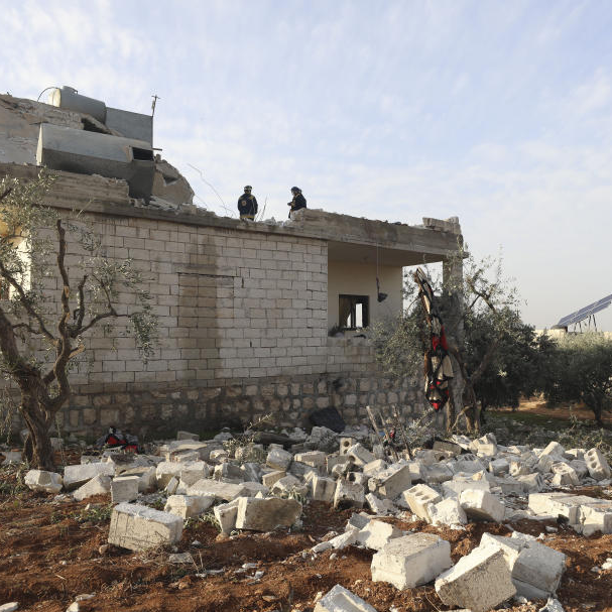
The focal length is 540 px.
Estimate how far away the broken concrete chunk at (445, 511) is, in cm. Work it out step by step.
Opposite edges: (428, 513), (465, 513)
Physical span ≈ 33.5 cm
Span in the image = 465 - 428 = 37 px
Depth = focal length × physical span / span in the image = 540 × 33.5 / 37 = 488.9 cm
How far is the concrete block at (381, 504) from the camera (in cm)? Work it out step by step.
Opposite edges: (364, 497), (399, 510)
Physical span ≈ 37.5 cm
Span in the image = √((399 - 364)² + (510 - 497)²) = 37 px
Depth = focal length × physical span / span in the image = 540 × 37.5 / 37 = 547.3 cm
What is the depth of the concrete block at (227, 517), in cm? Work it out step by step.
Opposite edges: (228, 502), (228, 535)
Physical span ≈ 28.6 cm
Span in the image = 535 - 502 = 33 px
Depth = focal length × physical span / span in the image = 540 × 28.6 / 33 = 468.0 cm
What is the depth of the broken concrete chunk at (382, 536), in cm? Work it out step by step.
Opposite edges: (358, 545), (392, 524)
Physical span ≈ 31.7 cm
Span in the image = √((392 - 358)² + (545 - 524)²) = 40 px
Depth = focal length × physical span / span in the image = 540 × 31.7 / 40 = 427.9 cm
